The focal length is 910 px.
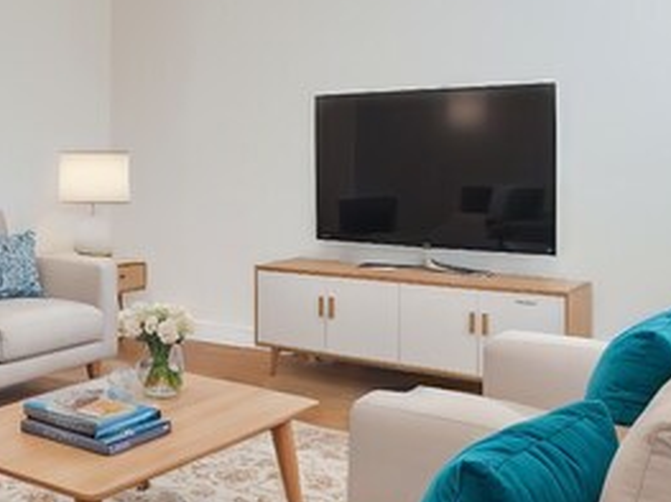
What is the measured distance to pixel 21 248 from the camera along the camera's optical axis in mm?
4494

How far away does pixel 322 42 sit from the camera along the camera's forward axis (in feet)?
17.0

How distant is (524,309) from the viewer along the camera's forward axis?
4280 mm

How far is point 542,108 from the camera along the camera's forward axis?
4.46 m

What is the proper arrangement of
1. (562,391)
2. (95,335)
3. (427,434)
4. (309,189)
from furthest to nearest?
(309,189)
(95,335)
(562,391)
(427,434)

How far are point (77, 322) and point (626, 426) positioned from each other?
9.61ft

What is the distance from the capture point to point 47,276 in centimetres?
464

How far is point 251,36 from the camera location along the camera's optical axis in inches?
213

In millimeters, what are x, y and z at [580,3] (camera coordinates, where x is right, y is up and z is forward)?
(1168, 1205, 4497)

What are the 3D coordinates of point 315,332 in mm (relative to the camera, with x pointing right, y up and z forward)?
(-122, -420, 4827)

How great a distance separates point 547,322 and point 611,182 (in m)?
0.78

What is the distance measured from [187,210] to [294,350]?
130cm

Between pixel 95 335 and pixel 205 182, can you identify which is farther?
pixel 205 182

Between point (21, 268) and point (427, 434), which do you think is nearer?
point (427, 434)

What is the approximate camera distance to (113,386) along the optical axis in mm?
2820

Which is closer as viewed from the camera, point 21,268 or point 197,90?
point 21,268

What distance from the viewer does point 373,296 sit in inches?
183

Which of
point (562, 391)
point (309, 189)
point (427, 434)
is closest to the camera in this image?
point (427, 434)

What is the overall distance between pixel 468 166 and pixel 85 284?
2022 millimetres

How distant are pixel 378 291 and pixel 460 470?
3317mm

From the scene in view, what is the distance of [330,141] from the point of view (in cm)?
508

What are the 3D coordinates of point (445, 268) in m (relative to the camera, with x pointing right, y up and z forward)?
(0.54, -0.08, 4.80)

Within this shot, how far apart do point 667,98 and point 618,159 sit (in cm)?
35
